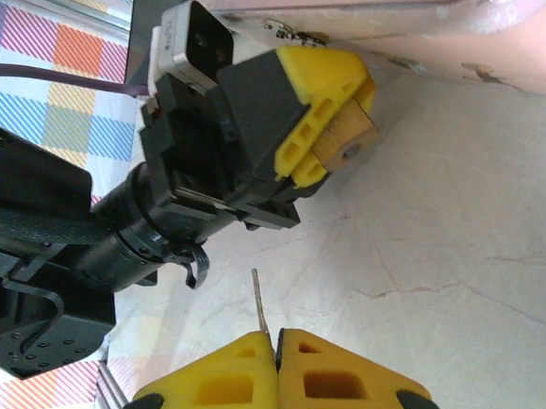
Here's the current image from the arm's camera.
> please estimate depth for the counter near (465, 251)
168 millimetres or so.
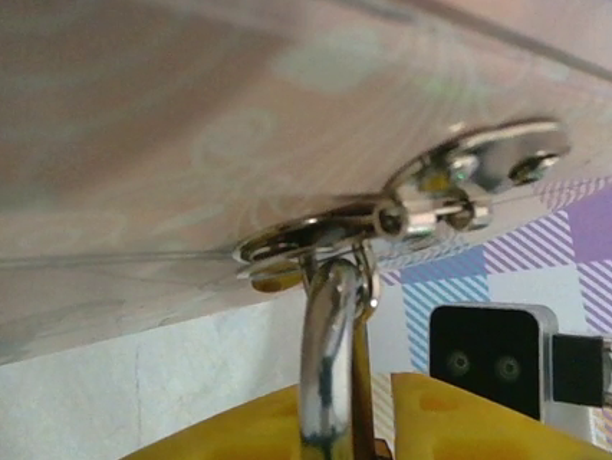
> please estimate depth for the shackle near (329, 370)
65 millimetres or so.
